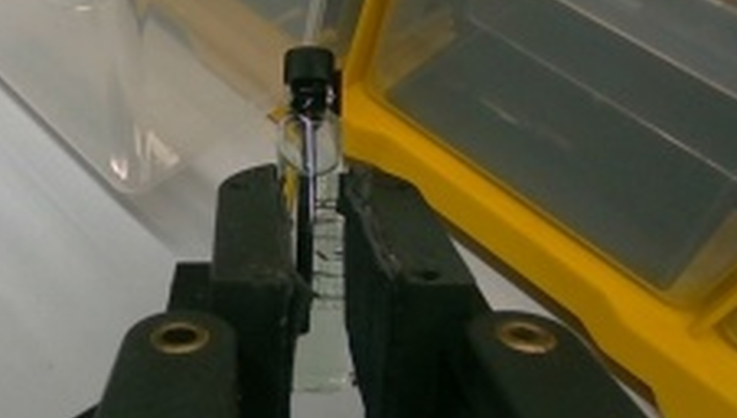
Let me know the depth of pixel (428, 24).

about 20.4 centimeters

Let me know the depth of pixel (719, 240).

about 18.5 centimeters

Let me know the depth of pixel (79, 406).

about 17.0 centimeters

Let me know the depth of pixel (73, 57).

about 16.1 centimeters

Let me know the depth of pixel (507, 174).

about 21.4 centimeters

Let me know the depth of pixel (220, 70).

about 18.1 centimeters

